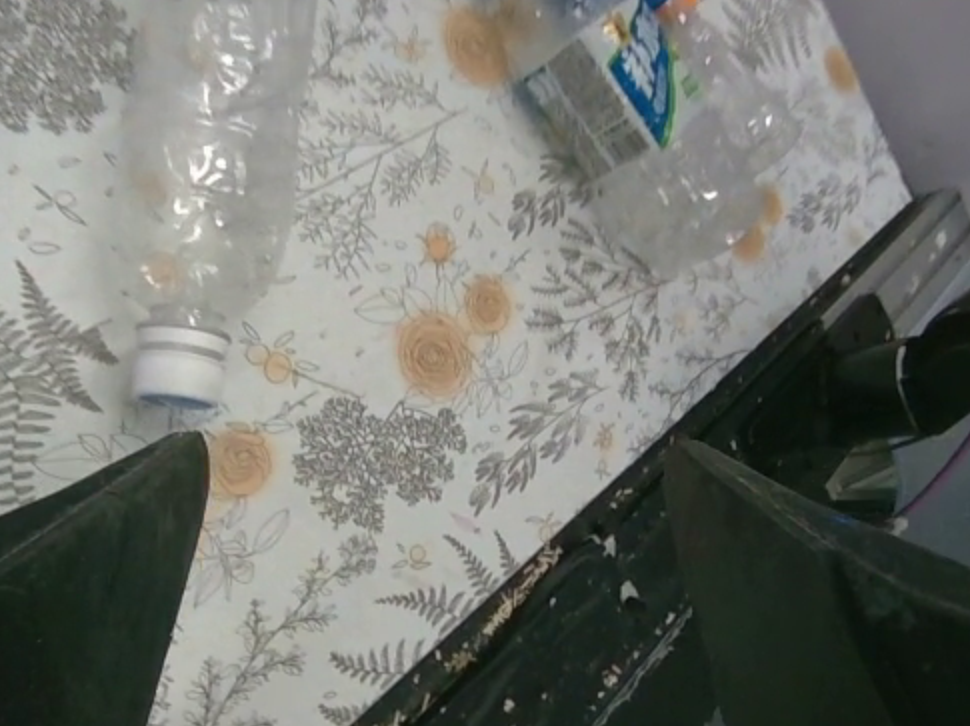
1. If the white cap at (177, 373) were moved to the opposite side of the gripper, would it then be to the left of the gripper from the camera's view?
no
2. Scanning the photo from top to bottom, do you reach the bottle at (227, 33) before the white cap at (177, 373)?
yes
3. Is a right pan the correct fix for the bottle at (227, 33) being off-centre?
no
